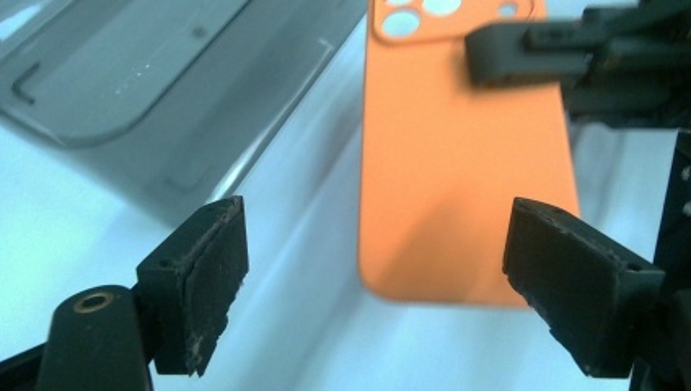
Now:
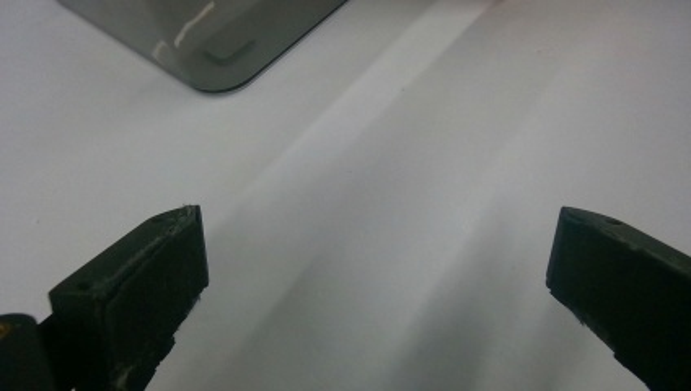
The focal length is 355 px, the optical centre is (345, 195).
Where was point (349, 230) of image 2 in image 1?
[324, 351]
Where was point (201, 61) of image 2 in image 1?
[165, 189]
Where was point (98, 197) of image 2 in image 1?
hidden
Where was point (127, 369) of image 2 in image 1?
on the gripper
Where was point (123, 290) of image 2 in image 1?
on the gripper
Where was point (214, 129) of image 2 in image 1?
hidden
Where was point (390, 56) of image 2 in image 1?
[338, 173]
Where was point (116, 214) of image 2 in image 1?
hidden
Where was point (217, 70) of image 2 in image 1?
[184, 201]
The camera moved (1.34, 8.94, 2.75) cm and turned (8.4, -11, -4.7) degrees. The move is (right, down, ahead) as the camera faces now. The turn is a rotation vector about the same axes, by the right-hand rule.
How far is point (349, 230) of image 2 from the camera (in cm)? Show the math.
In image 1: (324, 351)
Lens distortion: small
With the camera's turn undone = (324, 351) rotated by (-8.4, 11, 4.7) degrees = (377, 419)
Shift in y = 419 - 230 = 189 px
Pixels from centre = 419 - 195 = 224 px
Depth = (focal length * move down - pixels from centre * move ahead) / shift = (355 * 8.94 - 224 * 2.75) / 189 = (3173.7 - 616) / 189 = 2557.7 / 189 = 13.5 cm
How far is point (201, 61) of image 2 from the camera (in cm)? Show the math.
In image 1: (165, 189)
Lens distortion: small
With the camera's turn undone = (165, 189) rotated by (-8.4, 11, 4.7) degrees = (242, 229)
Shift in y = 229 - 61 = 168 px
Pixels from centre = 229 - 195 = 34 px
Depth = (focal length * move down - pixels from centre * move ahead) / shift = (355 * 8.94 - 34 * 2.75) / 168 = (3173.7 - 93.5) / 168 = 3080.2 / 168 = 18.3 cm
